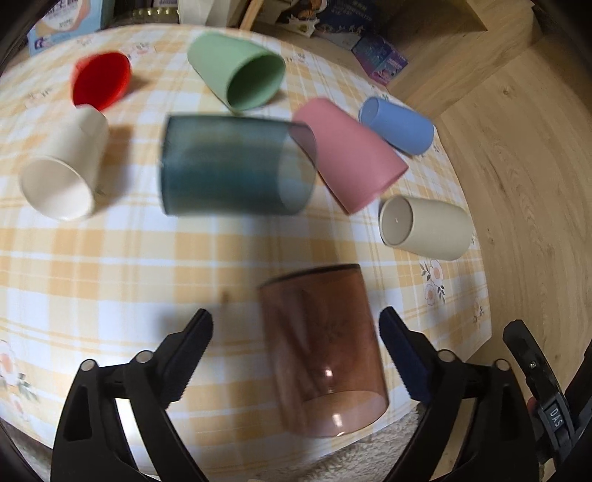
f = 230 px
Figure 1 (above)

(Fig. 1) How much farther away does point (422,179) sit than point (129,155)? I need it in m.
0.188

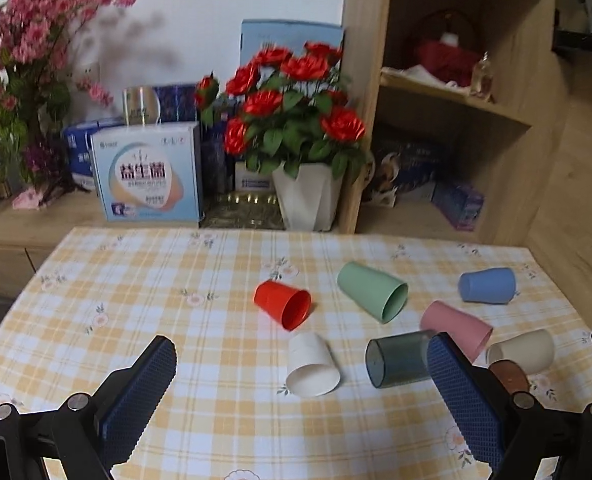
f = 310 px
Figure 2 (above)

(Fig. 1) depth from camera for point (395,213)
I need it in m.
0.208

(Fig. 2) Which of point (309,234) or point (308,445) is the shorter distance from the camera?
point (308,445)

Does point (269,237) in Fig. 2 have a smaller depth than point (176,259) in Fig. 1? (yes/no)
No.

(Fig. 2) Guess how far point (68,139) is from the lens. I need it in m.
0.771

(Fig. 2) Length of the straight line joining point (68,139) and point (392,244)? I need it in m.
1.017

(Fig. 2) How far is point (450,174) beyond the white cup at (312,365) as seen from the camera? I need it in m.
0.550

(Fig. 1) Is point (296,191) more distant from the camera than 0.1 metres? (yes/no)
Yes.

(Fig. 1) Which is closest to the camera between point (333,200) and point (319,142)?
point (319,142)

